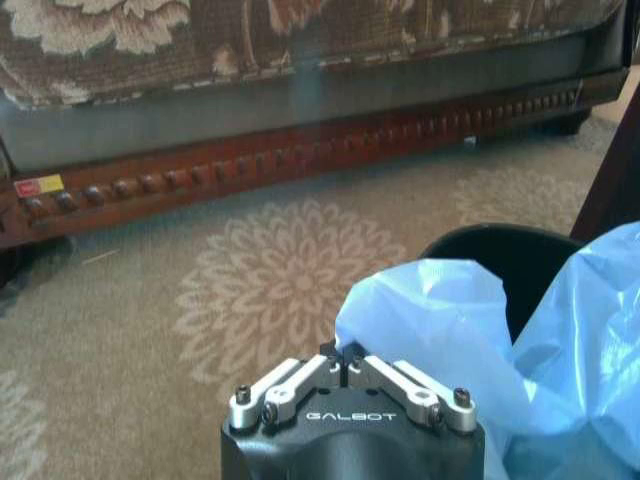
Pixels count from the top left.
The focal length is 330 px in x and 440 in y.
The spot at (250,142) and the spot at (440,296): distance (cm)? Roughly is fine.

51 cm

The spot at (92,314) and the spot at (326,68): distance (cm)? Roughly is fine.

49 cm

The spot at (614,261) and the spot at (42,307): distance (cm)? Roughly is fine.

73 cm

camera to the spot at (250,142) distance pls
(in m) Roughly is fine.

0.61 m

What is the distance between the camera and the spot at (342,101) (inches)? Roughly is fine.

26 in

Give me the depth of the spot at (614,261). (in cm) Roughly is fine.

19 cm

